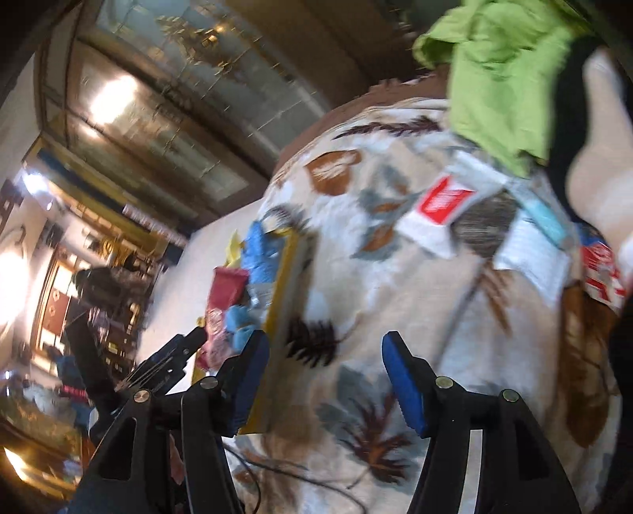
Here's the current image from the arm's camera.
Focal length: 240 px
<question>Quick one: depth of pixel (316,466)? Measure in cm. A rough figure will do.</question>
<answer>22 centimetres</answer>
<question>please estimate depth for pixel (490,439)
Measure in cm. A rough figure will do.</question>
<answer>5 centimetres</answer>
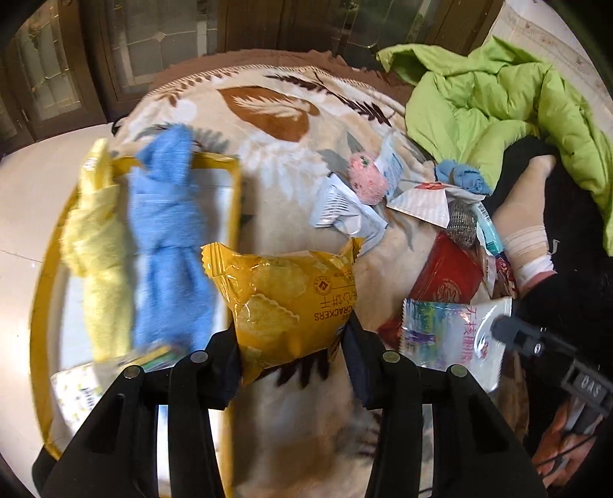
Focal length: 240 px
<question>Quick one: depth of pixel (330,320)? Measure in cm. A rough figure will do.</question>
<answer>10 centimetres</answer>
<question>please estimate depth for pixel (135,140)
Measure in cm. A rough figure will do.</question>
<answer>23 centimetres</answer>
